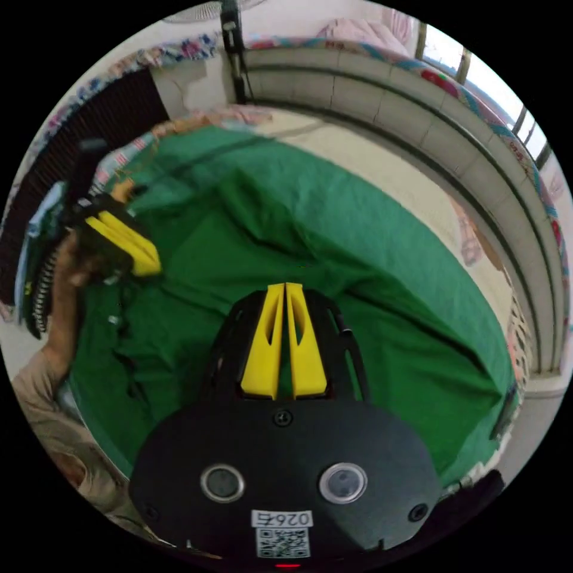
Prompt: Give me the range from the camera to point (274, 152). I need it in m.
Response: approx. 0.21 m

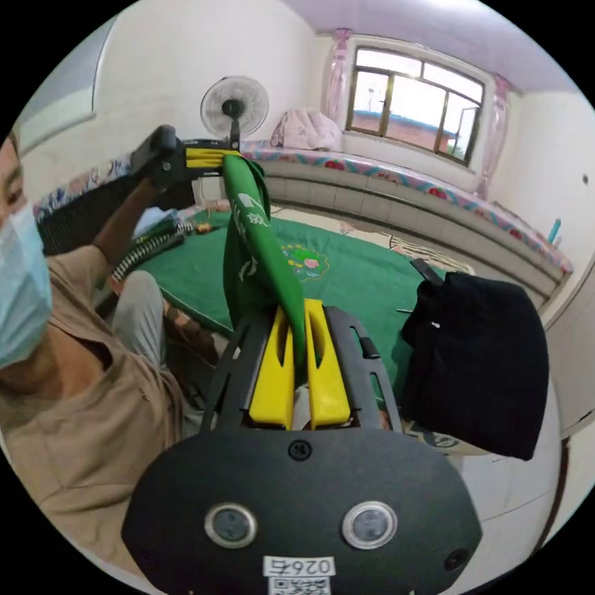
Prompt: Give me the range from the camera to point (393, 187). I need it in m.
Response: approx. 1.44 m

